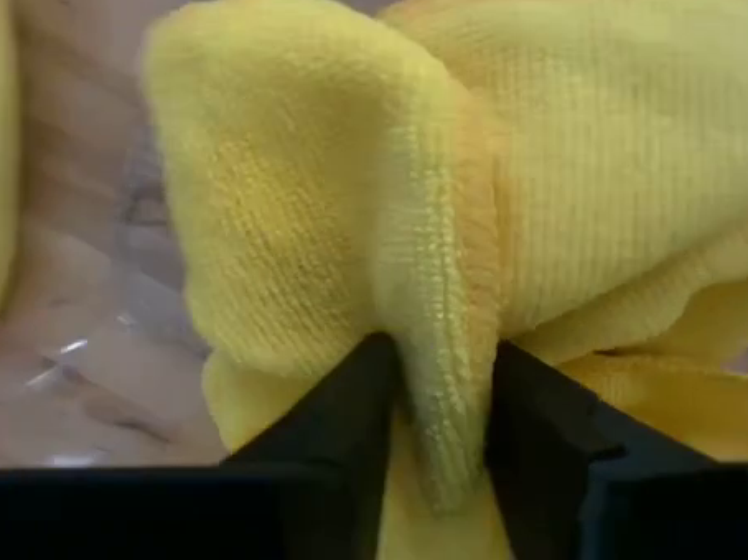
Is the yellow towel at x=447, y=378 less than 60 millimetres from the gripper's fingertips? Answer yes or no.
yes
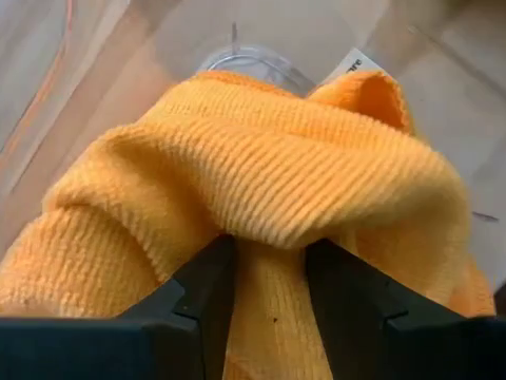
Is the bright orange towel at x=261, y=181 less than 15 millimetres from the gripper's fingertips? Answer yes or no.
no
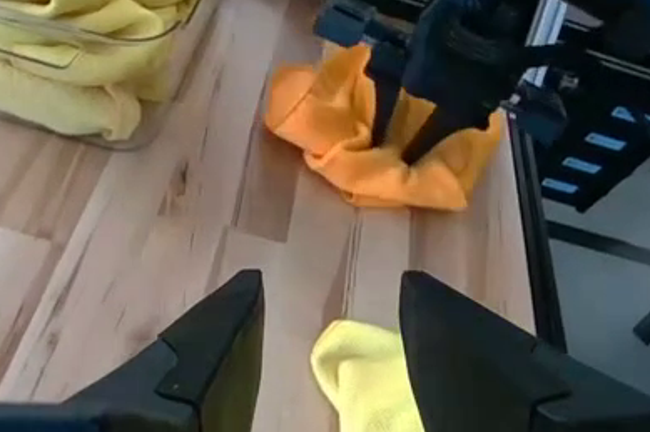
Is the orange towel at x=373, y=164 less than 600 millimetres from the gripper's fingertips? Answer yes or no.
yes
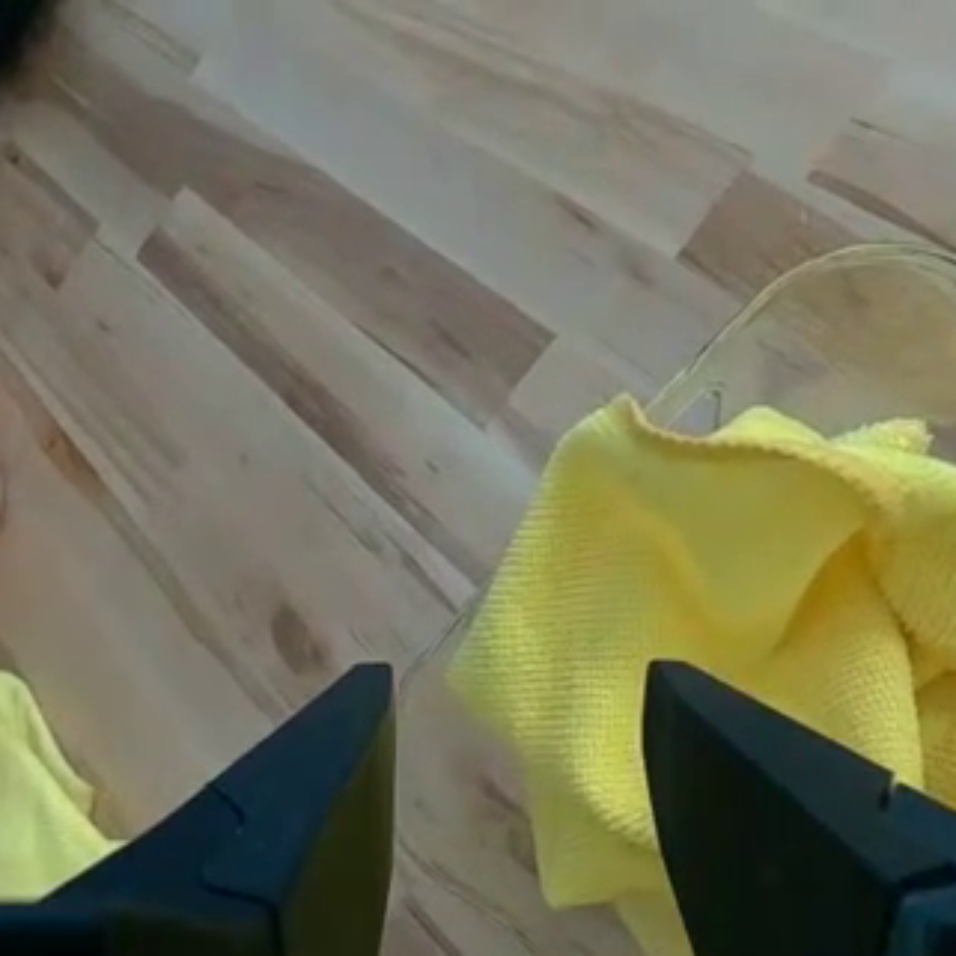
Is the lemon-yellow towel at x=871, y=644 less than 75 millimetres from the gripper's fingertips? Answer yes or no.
no
